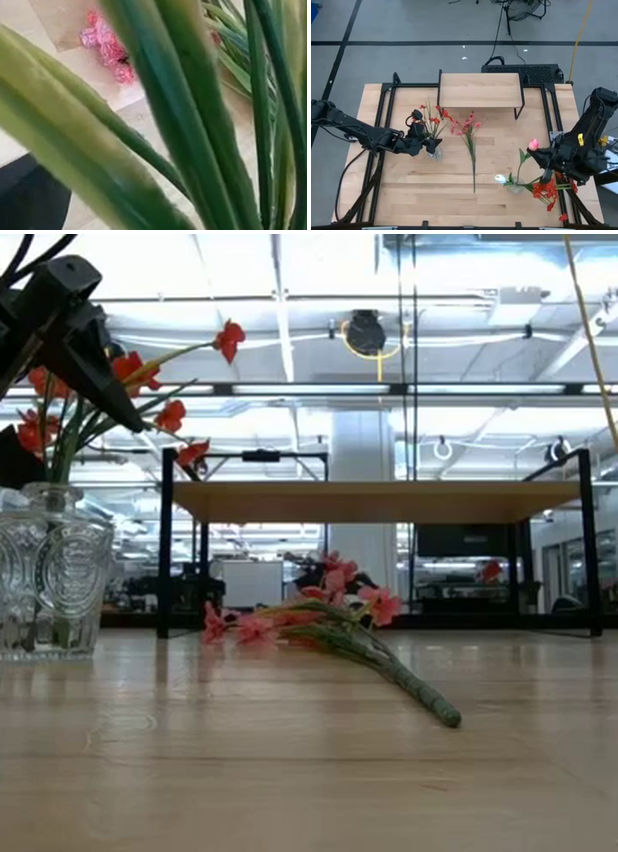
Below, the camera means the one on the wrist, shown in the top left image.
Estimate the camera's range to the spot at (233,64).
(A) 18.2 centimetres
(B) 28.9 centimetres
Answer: (B)
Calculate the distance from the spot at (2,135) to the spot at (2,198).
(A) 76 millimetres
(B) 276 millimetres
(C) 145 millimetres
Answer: (C)
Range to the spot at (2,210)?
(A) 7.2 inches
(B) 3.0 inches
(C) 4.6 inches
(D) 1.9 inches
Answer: (B)
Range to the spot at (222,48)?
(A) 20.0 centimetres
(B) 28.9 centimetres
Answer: (B)
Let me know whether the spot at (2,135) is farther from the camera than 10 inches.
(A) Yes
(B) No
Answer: (B)
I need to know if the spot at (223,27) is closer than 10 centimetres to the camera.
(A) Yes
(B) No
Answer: (B)
